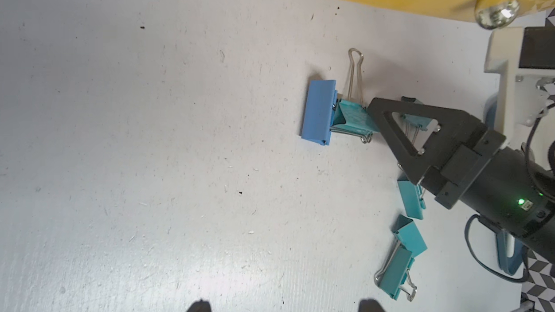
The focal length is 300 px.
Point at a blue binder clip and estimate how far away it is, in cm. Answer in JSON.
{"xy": [394, 281], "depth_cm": 34.5}
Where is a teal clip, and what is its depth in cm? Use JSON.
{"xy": [353, 122], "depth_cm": 28.3}
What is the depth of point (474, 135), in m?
0.24
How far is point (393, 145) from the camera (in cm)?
27.5
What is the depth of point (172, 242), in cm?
21.1
